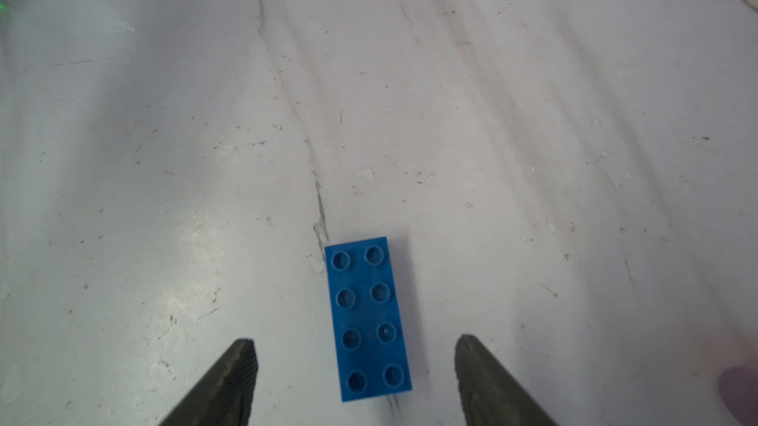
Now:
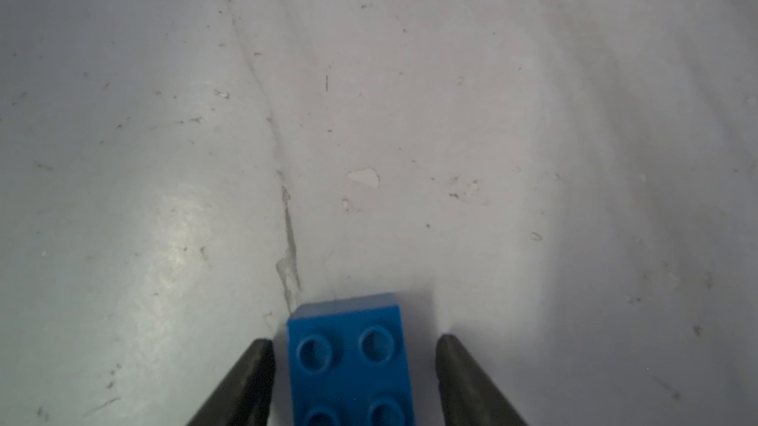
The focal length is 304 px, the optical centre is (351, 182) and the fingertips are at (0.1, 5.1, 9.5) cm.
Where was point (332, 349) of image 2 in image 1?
[350, 258]
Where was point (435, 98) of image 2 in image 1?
[406, 126]
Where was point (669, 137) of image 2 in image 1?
[547, 145]
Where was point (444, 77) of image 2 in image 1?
[411, 114]
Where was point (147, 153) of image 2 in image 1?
[232, 163]
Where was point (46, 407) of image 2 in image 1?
[175, 315]
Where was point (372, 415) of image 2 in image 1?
[373, 290]
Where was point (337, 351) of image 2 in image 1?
[353, 259]
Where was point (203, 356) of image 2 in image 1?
[270, 281]
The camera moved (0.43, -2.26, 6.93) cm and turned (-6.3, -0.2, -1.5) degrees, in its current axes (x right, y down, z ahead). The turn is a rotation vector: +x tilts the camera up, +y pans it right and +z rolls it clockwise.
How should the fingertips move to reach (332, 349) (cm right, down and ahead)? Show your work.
Match in image 1: (350, 258)
Lens distortion: small
Corrected for the turn = (350, 258) rotated by (6.3, 0.2, 1.5) degrees = (350, 223)
Parallax in y = 223 - 349 = -126 px
Pixels from centre = 223 - 182 = 41 px
Depth = (focal length * move down - pixels from centre * move ahead) / parallax = (304 * (-2.26) - 41 * 6.93) / (-126) = (-687.04 - 284.13) / (-126) = -971.17 / (-126) = 7.7 cm
Right of the camera ≈ -0.5 cm
Down from the camera ≈ 4.0 cm
From the fingertips = (right, down, depth) - fingertips = (-0.5, 4.0, 7.7) - (0.1, 5.1, 9.5) = (-0.6, -1.1, -1.8) cm
Would the fingertips close on that exact spot? maybe
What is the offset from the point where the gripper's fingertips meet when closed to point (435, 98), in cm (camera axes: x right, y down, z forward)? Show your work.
Match in image 1: (406, 126)
Lens distortion: small
Corrected for the turn = (406, 126) rotated by (6.3, 0.2, 1.5) degrees = (411, 92)
Parallax in x = 411 - 435 = -24 px
Pixels from centre = 411 - 351 = 60 px
Depth = (focal length * move right - pixels from centre * move ahead) / parallax = (304 * 0.43 - 60 * 6.93) / (-24) = (130.72 - 415.8) / (-24) = -285.08 / (-24) = 11.9 cm
Right of the camera ≈ 3.3 cm
Down from the camera ≈ -3.1 cm
From the fingertips = (right, down, depth) - fingertips = (3.3, -3.1, 11.9) - (0.1, 5.1, 9.5) = (3.2, -8.2, 2.4) cm
Would the fingertips close on that exact spot? no
